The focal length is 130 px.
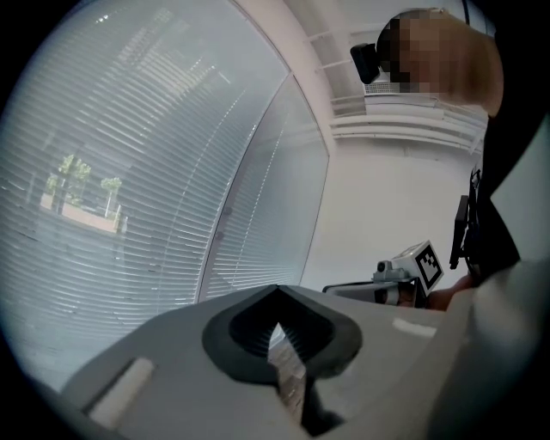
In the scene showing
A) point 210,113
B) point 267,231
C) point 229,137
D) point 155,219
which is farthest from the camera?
point 267,231

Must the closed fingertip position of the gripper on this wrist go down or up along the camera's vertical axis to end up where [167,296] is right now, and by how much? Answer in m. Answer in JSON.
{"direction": "down", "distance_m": 0.229}

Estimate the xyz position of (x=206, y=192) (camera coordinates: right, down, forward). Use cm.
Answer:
(-26.9, -10.2, 46.0)

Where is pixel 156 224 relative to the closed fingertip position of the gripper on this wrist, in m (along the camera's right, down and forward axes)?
(-0.393, -0.036, 0.220)

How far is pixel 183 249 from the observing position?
408 millimetres

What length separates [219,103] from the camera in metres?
0.408

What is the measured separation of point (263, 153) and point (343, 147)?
1622 mm

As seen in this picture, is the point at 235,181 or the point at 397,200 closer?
the point at 235,181

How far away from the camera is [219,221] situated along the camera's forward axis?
1.686 ft

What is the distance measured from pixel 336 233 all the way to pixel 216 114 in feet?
4.680

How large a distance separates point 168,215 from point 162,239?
0.274ft

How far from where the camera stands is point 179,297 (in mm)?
388

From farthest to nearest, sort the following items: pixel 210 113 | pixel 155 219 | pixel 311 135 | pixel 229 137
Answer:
pixel 311 135
pixel 229 137
pixel 210 113
pixel 155 219

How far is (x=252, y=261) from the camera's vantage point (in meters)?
0.708

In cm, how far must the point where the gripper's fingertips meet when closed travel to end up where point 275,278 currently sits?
89.6

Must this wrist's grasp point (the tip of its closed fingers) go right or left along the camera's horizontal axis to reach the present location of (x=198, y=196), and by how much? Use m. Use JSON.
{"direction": "left", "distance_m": 0.296}

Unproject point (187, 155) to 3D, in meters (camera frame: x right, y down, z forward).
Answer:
(-0.310, -0.223, 0.376)

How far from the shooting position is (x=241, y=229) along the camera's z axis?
2.029ft

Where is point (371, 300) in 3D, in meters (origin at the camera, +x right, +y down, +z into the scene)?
(0.118, 0.100, 0.124)

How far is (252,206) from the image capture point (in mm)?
660

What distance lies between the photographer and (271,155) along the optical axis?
726mm

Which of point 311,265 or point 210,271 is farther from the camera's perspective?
point 311,265

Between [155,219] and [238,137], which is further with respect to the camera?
[238,137]

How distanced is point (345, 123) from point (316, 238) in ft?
5.301

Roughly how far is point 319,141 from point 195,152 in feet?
4.416

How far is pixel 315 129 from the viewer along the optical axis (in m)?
1.187

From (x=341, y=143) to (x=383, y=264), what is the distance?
2.142m
